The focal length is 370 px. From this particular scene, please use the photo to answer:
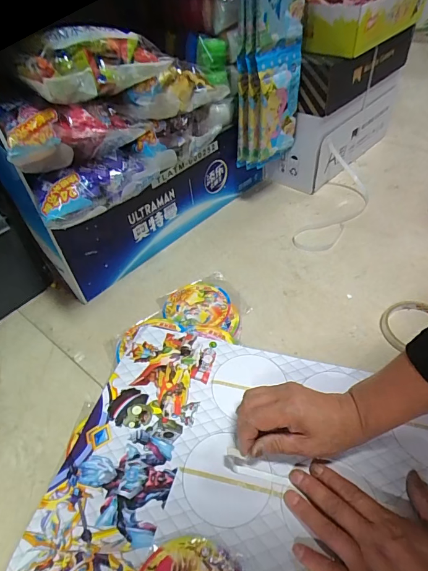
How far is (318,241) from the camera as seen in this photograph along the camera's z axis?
623mm

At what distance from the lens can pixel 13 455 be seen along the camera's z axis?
411mm

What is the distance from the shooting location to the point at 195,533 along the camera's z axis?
0.336m

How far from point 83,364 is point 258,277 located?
0.931 feet

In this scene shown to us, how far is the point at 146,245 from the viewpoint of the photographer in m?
0.622

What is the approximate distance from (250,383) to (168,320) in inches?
5.91

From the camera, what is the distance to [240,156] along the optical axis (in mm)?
688

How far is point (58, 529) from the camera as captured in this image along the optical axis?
0.339 metres

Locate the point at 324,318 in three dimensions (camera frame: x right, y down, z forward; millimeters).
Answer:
(152, 46, 509)

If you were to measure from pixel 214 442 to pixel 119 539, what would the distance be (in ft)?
0.408

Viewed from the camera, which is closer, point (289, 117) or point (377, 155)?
point (289, 117)

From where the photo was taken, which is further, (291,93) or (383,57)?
(383,57)

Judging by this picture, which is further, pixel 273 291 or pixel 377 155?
pixel 377 155

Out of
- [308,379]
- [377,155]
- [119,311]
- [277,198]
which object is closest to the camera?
[308,379]

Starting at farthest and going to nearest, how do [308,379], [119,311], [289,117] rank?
[289,117]
[119,311]
[308,379]

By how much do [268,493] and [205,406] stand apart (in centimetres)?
11.3

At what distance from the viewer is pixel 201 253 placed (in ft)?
2.059

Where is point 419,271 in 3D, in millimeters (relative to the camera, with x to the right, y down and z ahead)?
(309, -20, 558)

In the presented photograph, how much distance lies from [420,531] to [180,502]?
0.212 metres

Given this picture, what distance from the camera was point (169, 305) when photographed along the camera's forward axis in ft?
1.799

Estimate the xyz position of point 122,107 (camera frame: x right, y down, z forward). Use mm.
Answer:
(-112, -218, 461)

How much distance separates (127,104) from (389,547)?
537mm

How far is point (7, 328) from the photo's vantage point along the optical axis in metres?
0.547
